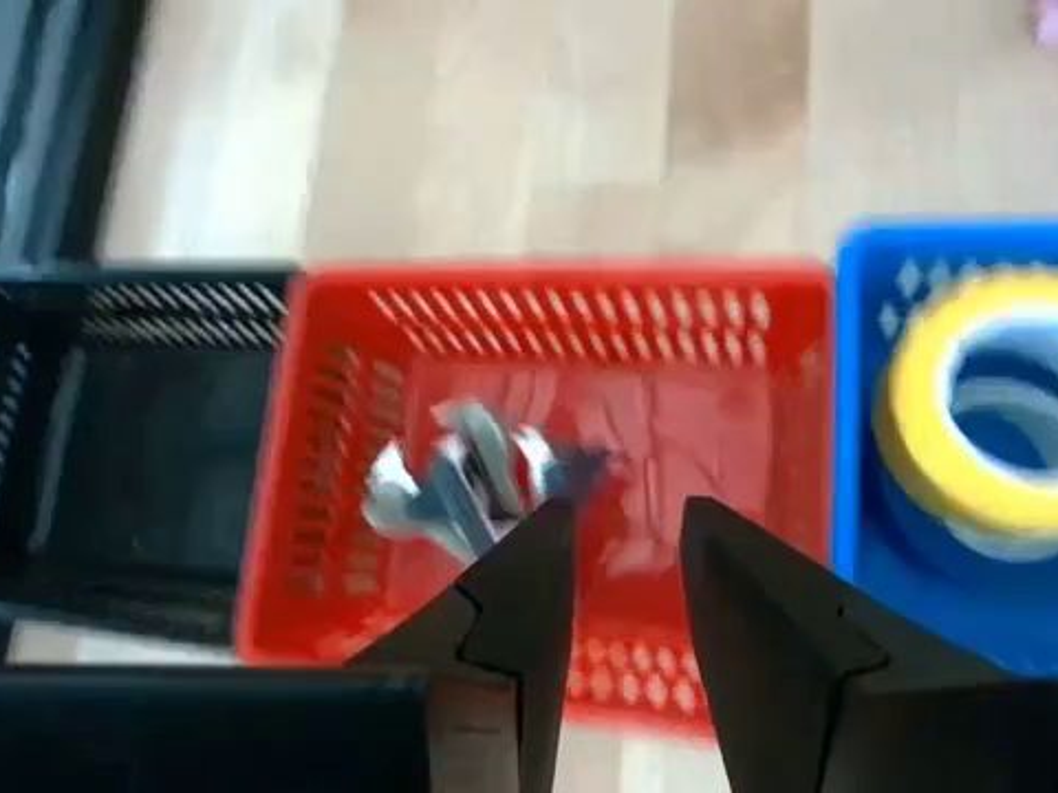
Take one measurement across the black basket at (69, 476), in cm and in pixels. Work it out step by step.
Real span ~ 11.1 cm
Opposite edges: (39, 617), (102, 268)
Apparent span = sqrt((102 - 39)**2 + (617 - 268)**2) = 355 px
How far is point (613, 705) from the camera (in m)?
0.168
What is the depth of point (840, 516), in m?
0.161
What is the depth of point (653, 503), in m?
0.228
